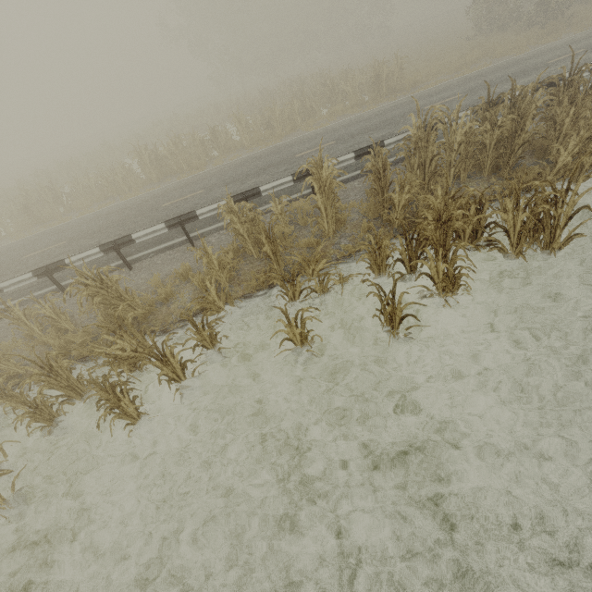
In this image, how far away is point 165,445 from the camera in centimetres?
521

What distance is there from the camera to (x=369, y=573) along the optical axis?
3344 mm

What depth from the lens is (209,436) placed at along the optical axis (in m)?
5.12

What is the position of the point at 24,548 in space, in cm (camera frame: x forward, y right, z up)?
(454, -417, -387)

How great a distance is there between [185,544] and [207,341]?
3.03 metres

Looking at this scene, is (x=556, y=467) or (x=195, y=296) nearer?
(x=556, y=467)

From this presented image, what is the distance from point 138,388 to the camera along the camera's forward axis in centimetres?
640

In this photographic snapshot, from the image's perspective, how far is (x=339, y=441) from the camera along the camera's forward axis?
449 centimetres

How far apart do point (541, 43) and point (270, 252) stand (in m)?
22.6

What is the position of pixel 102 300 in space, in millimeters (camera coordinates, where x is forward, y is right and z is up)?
(6297, -4122, -89)

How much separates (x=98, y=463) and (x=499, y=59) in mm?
25206

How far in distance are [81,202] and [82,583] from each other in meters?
17.7

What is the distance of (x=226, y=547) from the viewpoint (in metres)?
3.88

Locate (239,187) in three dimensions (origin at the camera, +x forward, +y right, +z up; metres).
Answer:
(11.30, -2.17, 4.15)

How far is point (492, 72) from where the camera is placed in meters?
14.1

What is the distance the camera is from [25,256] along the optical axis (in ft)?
38.8

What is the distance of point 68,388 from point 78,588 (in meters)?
3.09

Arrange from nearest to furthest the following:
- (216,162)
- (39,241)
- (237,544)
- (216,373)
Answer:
(237,544) → (216,373) → (39,241) → (216,162)

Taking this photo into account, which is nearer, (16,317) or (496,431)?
(496,431)

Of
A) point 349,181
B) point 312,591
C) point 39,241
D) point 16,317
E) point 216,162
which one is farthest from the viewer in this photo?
point 216,162

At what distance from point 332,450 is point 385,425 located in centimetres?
89
